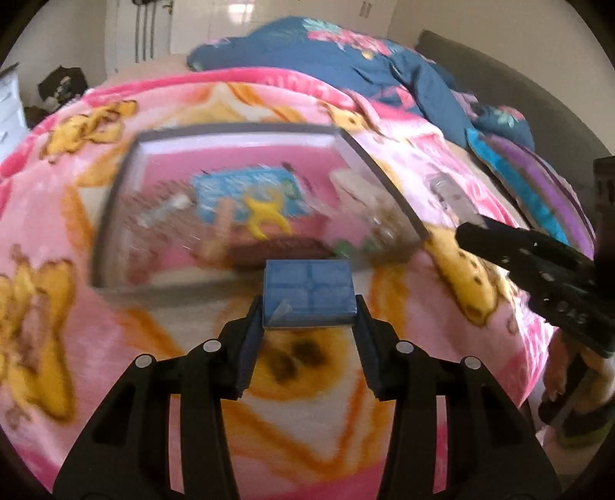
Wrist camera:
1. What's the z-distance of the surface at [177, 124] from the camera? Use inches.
Depth: 12.5 in.
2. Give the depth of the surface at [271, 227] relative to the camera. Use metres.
Roughly 0.212 m.
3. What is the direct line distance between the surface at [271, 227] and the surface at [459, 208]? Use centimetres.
Approximately 15.6 cm.
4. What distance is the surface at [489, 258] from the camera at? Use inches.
The camera is 4.6 in from the surface at [489, 258].
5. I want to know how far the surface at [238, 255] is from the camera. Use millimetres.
171 mm, roughly.
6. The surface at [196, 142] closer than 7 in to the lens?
No
